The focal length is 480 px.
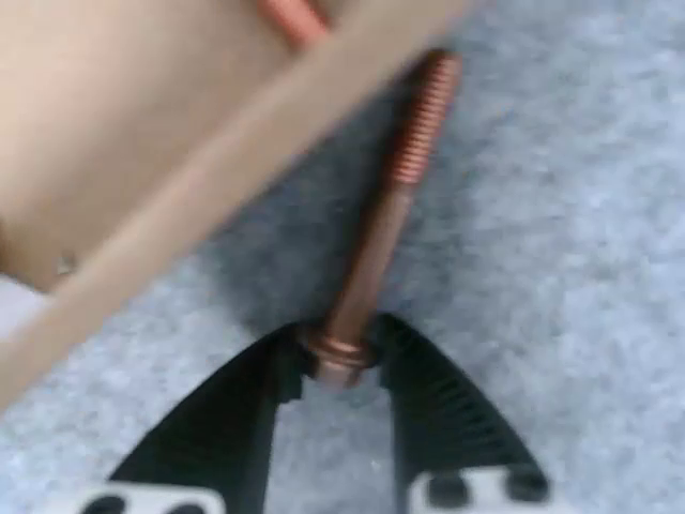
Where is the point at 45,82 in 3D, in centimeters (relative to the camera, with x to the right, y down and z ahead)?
(-6.3, -3.7, 10.3)

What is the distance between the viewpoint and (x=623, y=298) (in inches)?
4.57

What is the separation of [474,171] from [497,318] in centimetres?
3.6

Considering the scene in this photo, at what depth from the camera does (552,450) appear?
0.422 feet

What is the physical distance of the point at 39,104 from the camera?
10.4 centimetres

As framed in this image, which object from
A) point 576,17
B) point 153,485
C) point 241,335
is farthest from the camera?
point 241,335

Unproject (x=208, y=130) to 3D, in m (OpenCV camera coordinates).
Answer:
(-0.029, -0.028, 0.105)

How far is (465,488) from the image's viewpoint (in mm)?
74

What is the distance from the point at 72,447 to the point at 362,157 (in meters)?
0.109

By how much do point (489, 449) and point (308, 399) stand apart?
0.180 ft

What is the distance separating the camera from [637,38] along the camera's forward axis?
100mm

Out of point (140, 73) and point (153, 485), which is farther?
point (140, 73)

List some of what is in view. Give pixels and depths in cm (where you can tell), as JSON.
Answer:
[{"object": "cardboard box", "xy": [213, 182]}, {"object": "copper bolt", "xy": [380, 230], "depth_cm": 10.3}]

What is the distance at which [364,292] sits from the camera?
0.333ft

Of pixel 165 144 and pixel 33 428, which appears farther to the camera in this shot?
pixel 33 428

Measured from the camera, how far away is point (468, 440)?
8.5 centimetres

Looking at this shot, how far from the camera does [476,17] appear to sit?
3.92 inches

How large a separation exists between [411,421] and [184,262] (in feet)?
0.208
